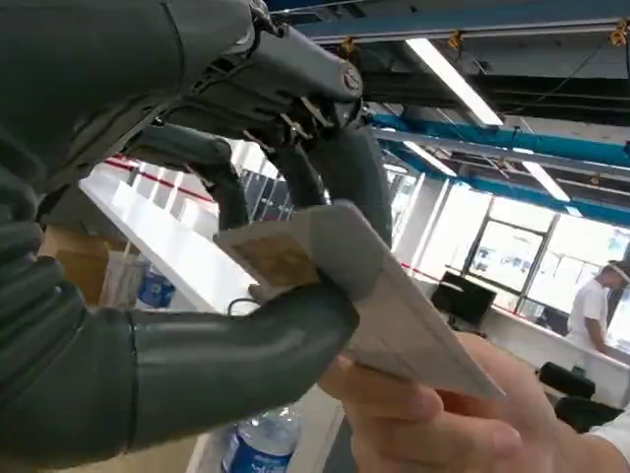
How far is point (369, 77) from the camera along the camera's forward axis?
3.753m

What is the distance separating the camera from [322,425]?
45.4cm

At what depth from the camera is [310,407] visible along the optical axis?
1.443 ft

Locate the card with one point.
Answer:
(386, 304)

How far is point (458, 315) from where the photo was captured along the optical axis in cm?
262.7

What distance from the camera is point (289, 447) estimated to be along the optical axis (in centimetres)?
39.6

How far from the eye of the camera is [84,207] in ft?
3.635

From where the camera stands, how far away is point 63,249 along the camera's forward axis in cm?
90.3

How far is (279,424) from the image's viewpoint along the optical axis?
15.59 inches
